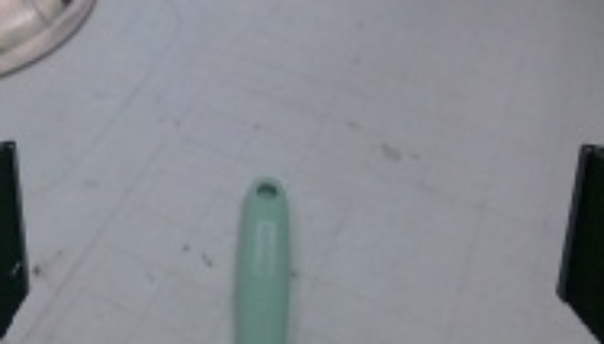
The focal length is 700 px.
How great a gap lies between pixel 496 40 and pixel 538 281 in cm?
13.9

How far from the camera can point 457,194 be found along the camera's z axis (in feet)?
0.936

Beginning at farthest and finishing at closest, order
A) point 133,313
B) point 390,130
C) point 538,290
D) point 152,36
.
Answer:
point 152,36, point 390,130, point 538,290, point 133,313

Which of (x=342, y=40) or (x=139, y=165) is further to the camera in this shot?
(x=342, y=40)

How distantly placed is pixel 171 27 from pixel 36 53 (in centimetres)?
6.6

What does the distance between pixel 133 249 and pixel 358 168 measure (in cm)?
9.6

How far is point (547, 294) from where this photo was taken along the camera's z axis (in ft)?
0.851

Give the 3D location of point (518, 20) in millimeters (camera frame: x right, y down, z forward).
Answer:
(109, -77, 366)

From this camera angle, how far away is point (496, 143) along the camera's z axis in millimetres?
307

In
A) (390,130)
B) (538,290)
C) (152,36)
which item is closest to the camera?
(538,290)

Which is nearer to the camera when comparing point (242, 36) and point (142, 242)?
point (142, 242)

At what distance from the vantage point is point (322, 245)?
10.27 inches

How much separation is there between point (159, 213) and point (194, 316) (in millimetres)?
45

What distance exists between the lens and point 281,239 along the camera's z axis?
0.851 feet

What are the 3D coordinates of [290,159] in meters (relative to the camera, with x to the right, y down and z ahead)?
(-0.005, -0.005, 0.286)

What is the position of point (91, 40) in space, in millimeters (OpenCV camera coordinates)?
(-100, -63, 321)

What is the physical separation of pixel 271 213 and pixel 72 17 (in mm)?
146

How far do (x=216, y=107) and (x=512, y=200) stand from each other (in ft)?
0.415

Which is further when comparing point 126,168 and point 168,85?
point 168,85

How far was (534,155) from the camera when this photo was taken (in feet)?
0.996

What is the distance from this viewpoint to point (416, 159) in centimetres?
29.5

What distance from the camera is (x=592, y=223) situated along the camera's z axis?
10.1cm

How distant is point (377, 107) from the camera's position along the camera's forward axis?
31.2 cm
